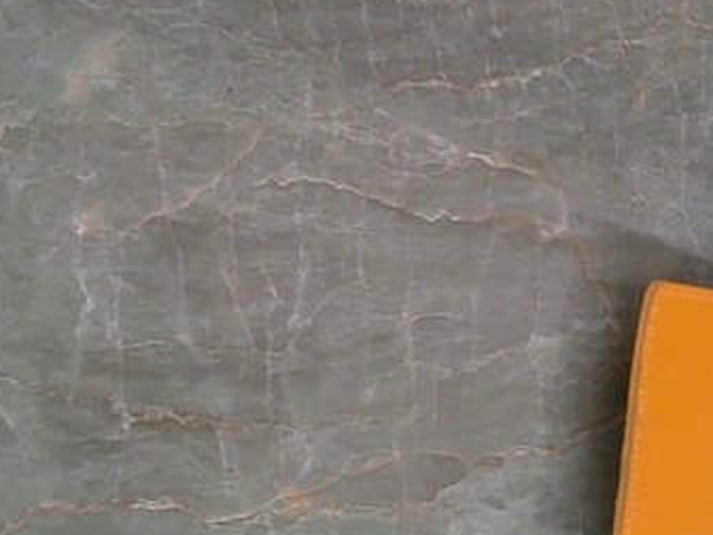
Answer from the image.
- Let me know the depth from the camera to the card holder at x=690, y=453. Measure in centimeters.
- approximately 26.9 centimeters
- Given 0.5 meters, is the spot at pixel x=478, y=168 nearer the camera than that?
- yep
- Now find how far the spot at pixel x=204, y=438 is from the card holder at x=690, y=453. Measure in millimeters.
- approximately 156 millimeters
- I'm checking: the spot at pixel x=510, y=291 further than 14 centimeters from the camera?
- yep
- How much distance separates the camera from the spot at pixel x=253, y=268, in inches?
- approximately 10.2 inches
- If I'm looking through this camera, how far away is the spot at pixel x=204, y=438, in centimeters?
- approximately 25.6 centimeters
